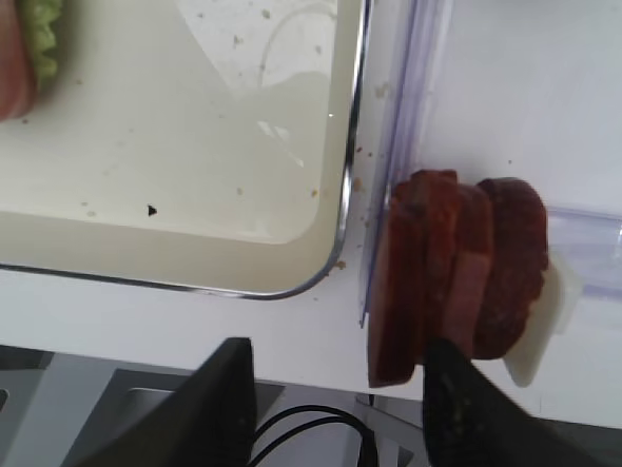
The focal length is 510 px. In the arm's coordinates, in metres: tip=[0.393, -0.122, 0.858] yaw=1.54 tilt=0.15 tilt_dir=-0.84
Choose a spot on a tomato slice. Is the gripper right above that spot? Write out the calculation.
Tomato slice: pixel (17, 78)
Where the gripper would land: (363, 217)
Gap right in the image: about -0.105 m
Gap up in the image: about 0.053 m
Image right, in the arm's axes = (cos(yaw), sin(yaw)) = (cos(1.54), sin(1.54)) = (0.031, 1.000)
Image up, in the arm's axes = (-sin(yaw), cos(yaw)) = (-1.000, 0.031)
Move = gap right * image right + gap up * image up = -0.105 * (0.031, 1.000) + 0.053 * (-1.000, 0.031) = (-0.056, -0.103) m
Goal = tip + move = (0.393, -0.122) + (-0.056, -0.103) = (0.337, -0.225) m
Length of the move = sqrt((-0.056)^2 + (-0.103)^2) = 0.117 m
Lined up (within 0.02 m)? 0.117 >= 0.02, so no
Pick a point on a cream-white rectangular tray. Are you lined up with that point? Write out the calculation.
Cream-white rectangular tray: pixel (181, 160)
Where the gripper would land: (363, 217)
Gap right in the image: about -0.068 m
Gap up in the image: about 0.021 m
Image right, in the arm's axes = (cos(yaw), sin(yaw)) = (cos(1.54), sin(1.54)) = (0.031, 1.000)
Image up, in the arm's axes = (-sin(yaw), cos(yaw)) = (-1.000, 0.031)
Move = gap right * image right + gap up * image up = -0.068 * (0.031, 1.000) + 0.021 * (-1.000, 0.031) = (-0.023, -0.067) m
Goal = tip + move = (0.393, -0.122) + (-0.023, -0.067) = (0.370, -0.189) m
Length of the move = sqrt((-0.023)^2 + (-0.067)^2) = 0.071 m
Lined up (within 0.02 m)? 0.071 >= 0.02, so no
